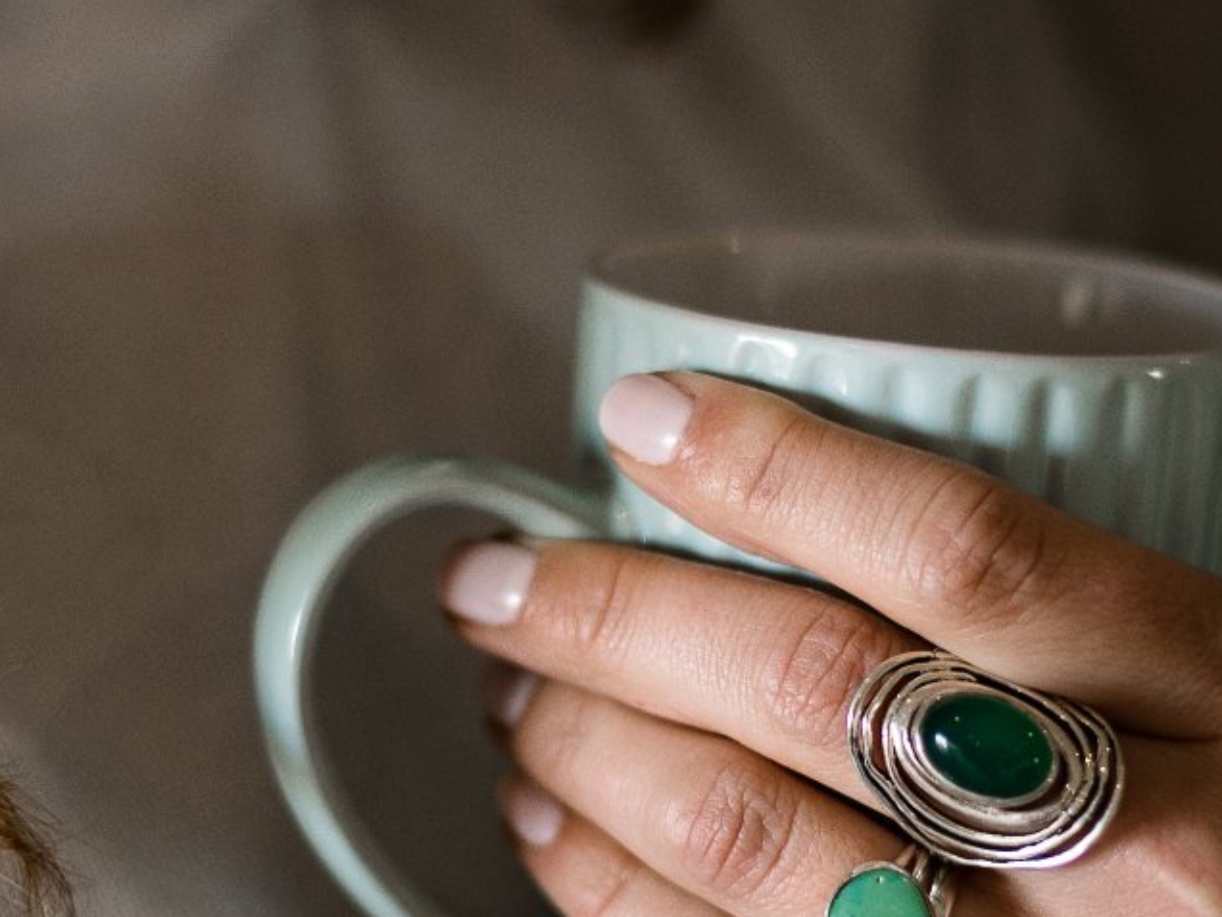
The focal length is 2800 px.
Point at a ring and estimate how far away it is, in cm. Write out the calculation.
Pixel: (984, 762)
Opposite edges: (848, 708), (1113, 817)
Apparent size = √((1113 − 848)² + (817 − 708)²) = 287 px
True size ≈ 3.0 cm
Distance from the camera = focal length × true size ÷ apparent size = 2800 × 3.0 ÷ 287 = 29.3 cm
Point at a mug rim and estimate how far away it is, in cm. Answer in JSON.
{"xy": [977, 243], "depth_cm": 37.4}
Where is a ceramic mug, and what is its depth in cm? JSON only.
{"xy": [892, 368], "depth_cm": 30.0}
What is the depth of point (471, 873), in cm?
36.3
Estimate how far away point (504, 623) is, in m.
0.321
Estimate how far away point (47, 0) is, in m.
0.374
